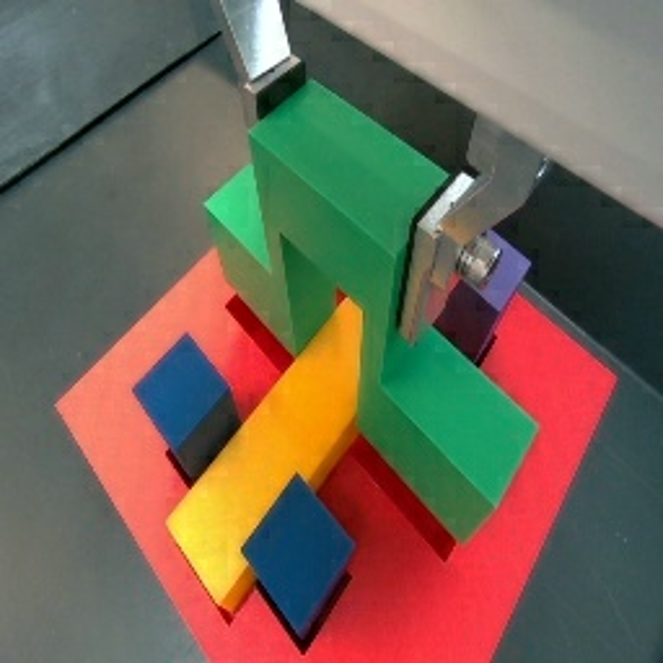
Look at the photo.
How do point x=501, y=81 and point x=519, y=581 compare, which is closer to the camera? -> point x=501, y=81
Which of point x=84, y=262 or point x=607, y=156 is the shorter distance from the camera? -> Point x=607, y=156, by the look of it.
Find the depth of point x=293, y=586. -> I'd say 0.141 m.
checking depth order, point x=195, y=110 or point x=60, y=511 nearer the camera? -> Point x=60, y=511 is nearer.
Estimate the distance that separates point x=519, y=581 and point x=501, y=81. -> Around 0.186 m.
